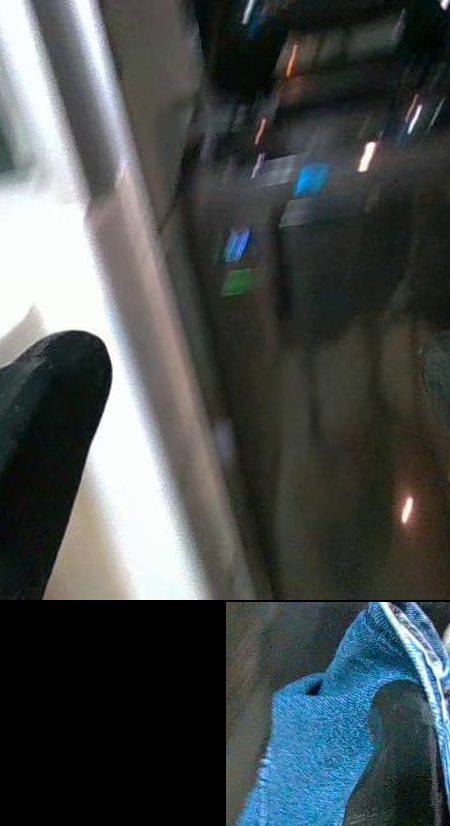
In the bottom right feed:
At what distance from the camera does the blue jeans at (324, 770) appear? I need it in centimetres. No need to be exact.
12 cm
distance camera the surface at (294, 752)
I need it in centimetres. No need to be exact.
13 cm
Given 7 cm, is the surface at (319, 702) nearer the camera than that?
nope
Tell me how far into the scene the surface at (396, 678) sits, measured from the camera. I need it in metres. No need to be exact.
0.10 m
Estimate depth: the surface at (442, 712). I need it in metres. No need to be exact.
0.09 m
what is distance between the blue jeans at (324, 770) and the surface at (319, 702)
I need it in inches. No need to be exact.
1 in
